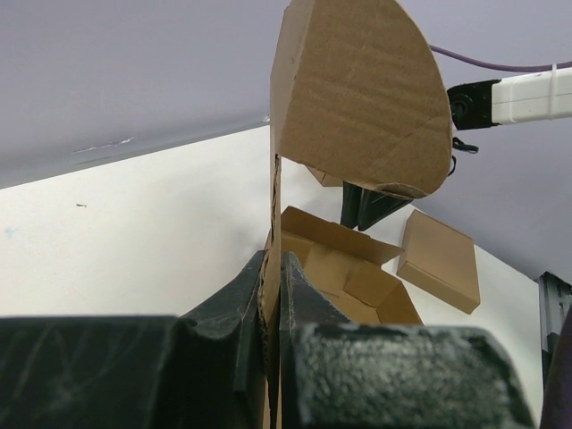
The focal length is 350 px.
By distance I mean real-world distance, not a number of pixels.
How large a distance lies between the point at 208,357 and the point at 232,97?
80.9cm

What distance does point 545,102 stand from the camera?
0.395m

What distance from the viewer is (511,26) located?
2.110ft

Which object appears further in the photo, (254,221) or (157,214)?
(254,221)

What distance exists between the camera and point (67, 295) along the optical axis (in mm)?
357

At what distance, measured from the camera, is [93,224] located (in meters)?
0.439

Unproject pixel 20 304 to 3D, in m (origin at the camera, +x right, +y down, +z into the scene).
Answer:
(-0.260, 0.083, 0.334)

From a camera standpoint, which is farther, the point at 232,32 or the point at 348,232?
the point at 232,32

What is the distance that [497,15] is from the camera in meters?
0.650

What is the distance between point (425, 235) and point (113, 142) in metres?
0.581

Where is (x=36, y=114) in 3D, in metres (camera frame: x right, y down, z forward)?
(-0.338, -0.137, 0.460)

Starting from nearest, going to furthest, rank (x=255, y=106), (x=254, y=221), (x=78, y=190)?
(x=78, y=190), (x=254, y=221), (x=255, y=106)

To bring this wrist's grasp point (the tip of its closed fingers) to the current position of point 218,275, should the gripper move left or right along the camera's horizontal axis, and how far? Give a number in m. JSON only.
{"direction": "left", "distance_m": 0.086}

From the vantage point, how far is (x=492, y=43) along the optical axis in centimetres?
66.7

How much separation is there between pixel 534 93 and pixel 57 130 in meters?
0.623

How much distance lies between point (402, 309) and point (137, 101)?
52.6 cm

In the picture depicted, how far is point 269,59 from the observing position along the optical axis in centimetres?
82.0

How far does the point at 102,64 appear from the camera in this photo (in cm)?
49.6

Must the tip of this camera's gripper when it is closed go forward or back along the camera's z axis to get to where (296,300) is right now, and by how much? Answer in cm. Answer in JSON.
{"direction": "back", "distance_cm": 6.0}

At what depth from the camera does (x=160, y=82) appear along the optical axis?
59.9 cm

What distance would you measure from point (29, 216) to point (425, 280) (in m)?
0.563

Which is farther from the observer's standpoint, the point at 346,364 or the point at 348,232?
the point at 348,232

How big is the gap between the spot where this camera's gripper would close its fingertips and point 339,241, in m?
0.361

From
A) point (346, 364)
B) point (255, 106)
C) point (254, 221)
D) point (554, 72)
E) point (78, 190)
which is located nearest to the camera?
point (346, 364)

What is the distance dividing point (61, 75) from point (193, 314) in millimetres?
515

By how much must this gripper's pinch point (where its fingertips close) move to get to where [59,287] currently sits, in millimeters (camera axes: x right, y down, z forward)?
(-235, 56, 210)

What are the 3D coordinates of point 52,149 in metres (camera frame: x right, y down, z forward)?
(-0.348, -0.100, 0.507)
